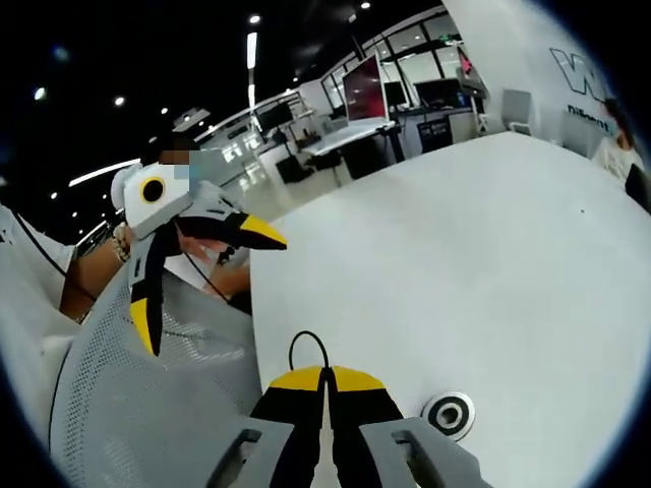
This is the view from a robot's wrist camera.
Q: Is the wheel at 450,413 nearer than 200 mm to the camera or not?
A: Yes.
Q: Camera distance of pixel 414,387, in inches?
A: Pixel 414,387 sits about 5.8 in away.
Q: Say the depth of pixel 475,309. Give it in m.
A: Estimated at 0.178 m.
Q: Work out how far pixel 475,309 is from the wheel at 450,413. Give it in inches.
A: 4.4 in
